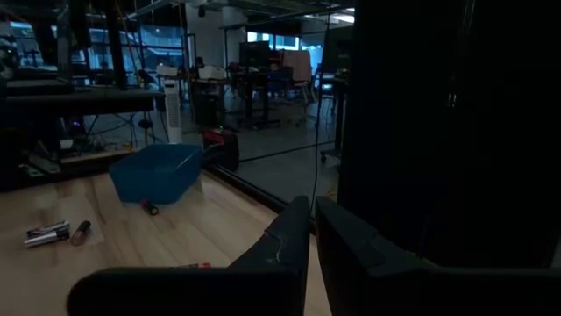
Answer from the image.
Let me know the depth of pixel (223,92).
around 15.6 ft
Of the two, pixel (259,147) and pixel (264,109), which is closest to the camera?
pixel (259,147)
Can you measure pixel (24,281) to pixel (155,31)?
around 15.5 ft
